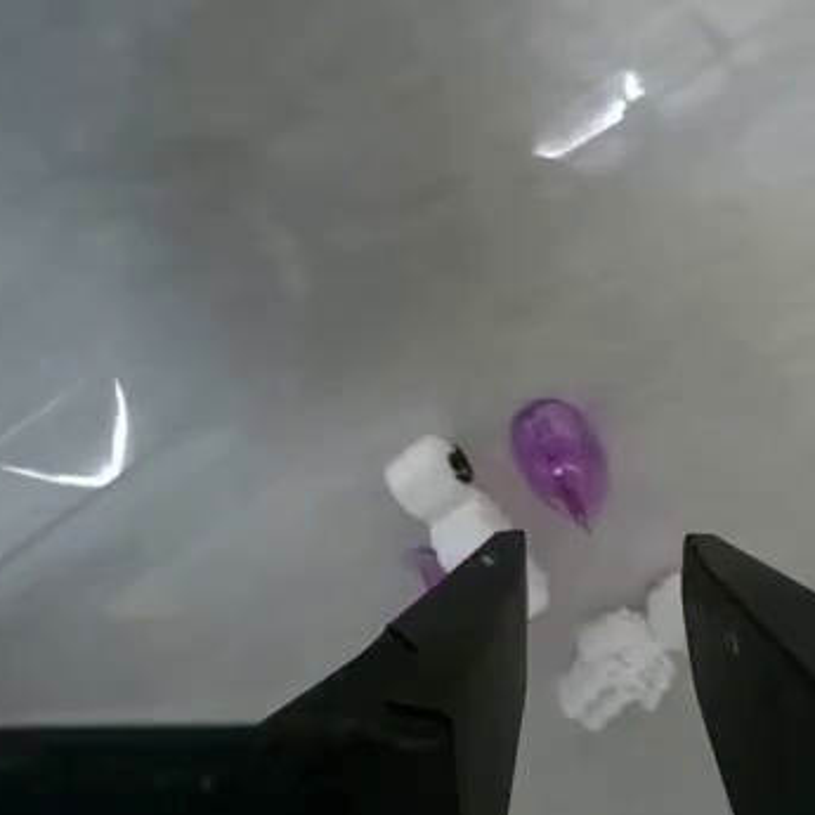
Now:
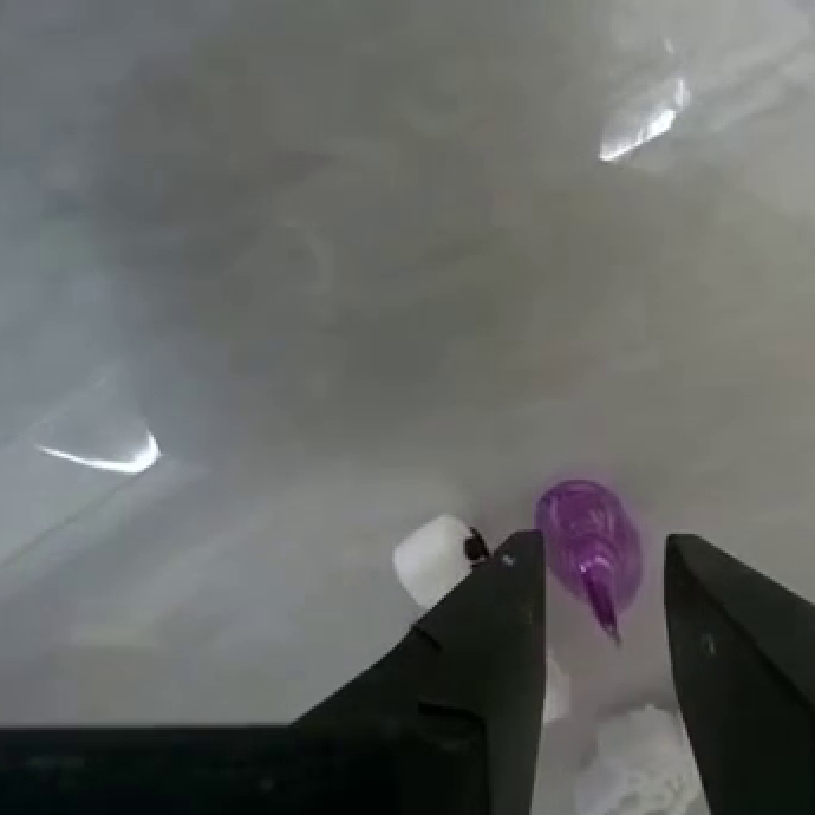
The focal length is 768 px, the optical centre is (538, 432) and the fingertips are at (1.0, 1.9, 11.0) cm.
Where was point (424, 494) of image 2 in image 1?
[407, 422]
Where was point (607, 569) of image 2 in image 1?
[577, 473]
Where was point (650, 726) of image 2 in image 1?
[625, 627]
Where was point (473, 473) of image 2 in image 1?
[452, 397]
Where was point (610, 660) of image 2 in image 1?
[584, 557]
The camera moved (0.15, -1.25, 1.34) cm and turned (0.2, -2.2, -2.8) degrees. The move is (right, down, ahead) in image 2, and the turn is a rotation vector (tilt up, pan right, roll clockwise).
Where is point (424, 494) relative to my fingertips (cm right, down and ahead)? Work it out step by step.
In image 1: (407, 422)
Lens distortion: small
Without the rotation = (407, 422) rotated by (-0.2, 2.2, 2.8) degrees = (438, 419)
Parallax in y = 419 − 494 = -75 px
Pixels from centre = 419 − 432 = -13 px
Depth = (focal length × move down − pixels from centre × move ahead) / parallax = (768 × (-1.25) − (-13) × 1.34) / (-75) = (-960 − (-17.42)) / (-75) = -942.58 / (-75) = 12.6 cm
Right of the camera = (x − centre x) × depth / focal length = (424 − 538) × 12.6 / 768 = -1.9 cm
Down from the camera = (y − centre y) × depth / focal length = (494 − 432) × 12.6 / 768 = 1.0 cm
Offset = (right, down, depth) − fingertips = (-1.9, 1.0, 12.6) − (1.0, 1.9, 11.0) = (-2.9, -0.9, 1.6) cm
Would closing now pinch that exact spot? no
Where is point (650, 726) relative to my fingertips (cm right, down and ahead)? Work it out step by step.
In image 1: (625, 627)
Lens distortion: small
Without the rotation = (625, 627) rotated by (-0.2, 2.2, 2.8) degrees = (645, 636)
Parallax in y = 636 − 726 = -90 px
Pixels from centre = 636 − 432 = 204 px
Depth = (focal length × move down − pixels from centre × move ahead) / parallax = (768 × (-1.25) − 204 × 1.34) / (-90) = (-960 − 273.36) / (-90) = -1233.36 / (-90) = 13.7 cm
Right of the camera = (x − centre x) × depth / focal length = (650 − 538) × 13.7 / 768 = 2.0 cm
Down from the camera = (y − centre y) × depth / focal length = (726 − 432) × 13.7 / 768 = 5.2 cm
Offset = (right, down, depth) − fingertips = (2.0, 5.2, 13.7) − (1.0, 1.9, 11.0) = (1.0, 3.3, 2.7) cm
Would closing now pinch that exact spot? no
